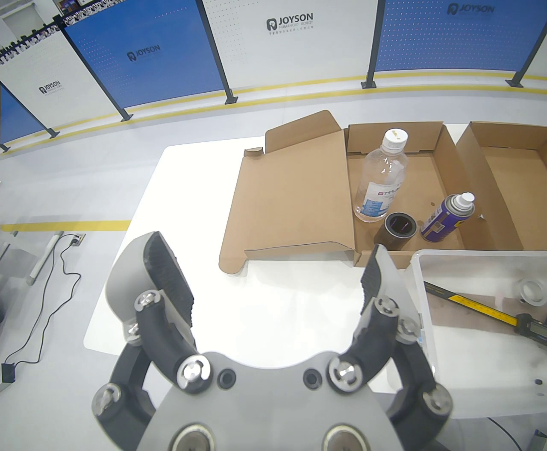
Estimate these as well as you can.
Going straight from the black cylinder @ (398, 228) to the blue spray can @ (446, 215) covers 71 mm.
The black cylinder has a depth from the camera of 343 mm.
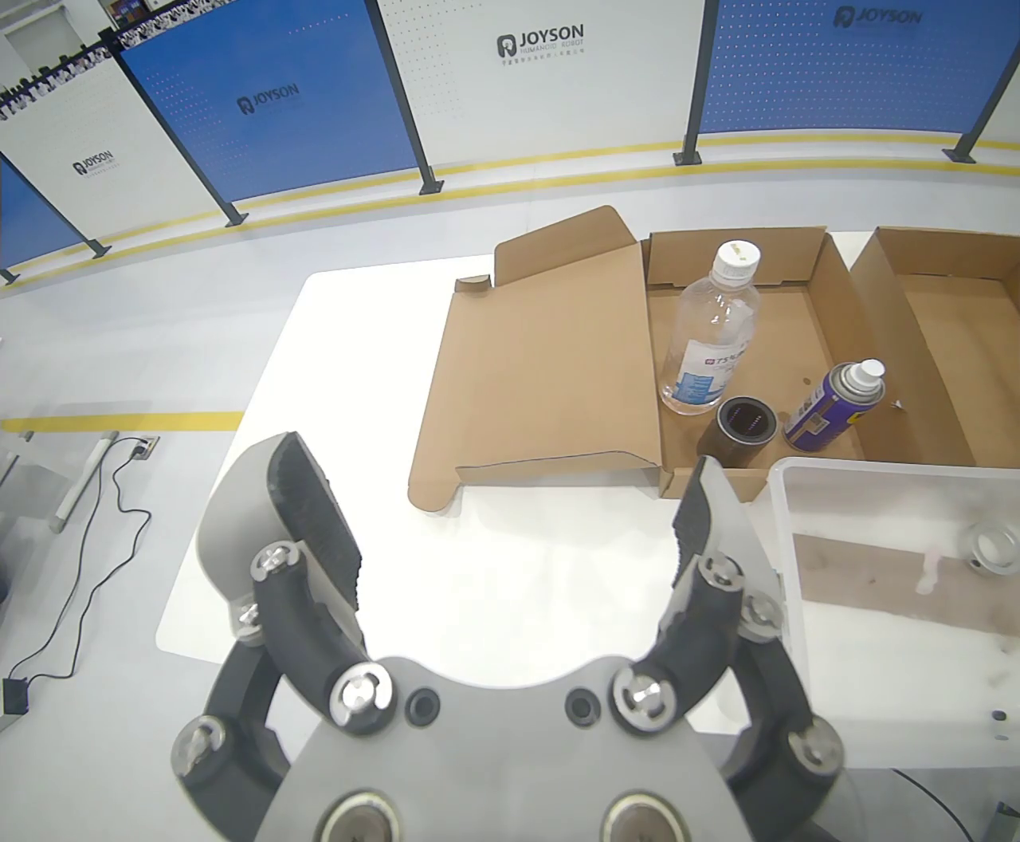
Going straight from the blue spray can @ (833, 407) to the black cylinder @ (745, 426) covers 70 mm.
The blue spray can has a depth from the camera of 314 mm.
